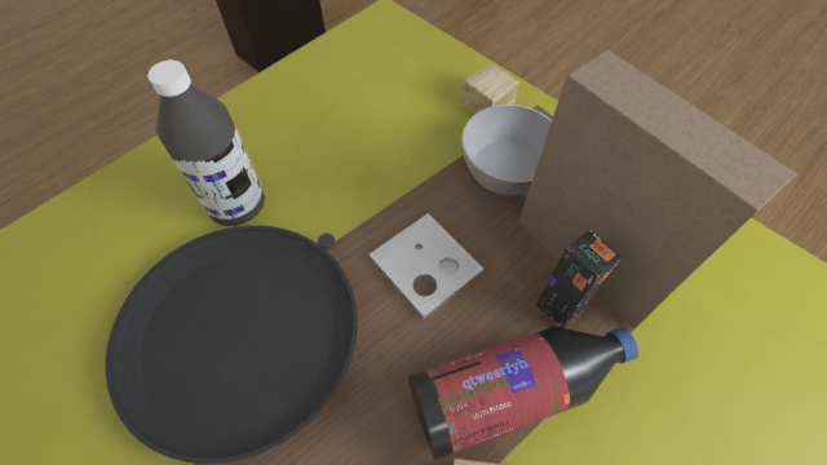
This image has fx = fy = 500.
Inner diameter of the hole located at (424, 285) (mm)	25
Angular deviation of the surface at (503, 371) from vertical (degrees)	80
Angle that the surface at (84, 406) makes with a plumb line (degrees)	90
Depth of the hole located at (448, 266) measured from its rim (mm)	6
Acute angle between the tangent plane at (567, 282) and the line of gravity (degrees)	0
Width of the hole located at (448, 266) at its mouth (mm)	22
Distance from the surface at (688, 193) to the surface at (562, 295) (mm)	146
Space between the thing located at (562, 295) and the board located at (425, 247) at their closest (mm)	63
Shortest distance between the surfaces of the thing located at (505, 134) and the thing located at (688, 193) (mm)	7
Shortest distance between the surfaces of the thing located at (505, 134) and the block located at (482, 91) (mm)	16
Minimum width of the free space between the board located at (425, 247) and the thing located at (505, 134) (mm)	69
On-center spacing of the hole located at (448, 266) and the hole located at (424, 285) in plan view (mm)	33
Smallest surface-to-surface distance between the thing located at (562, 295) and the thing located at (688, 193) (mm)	27
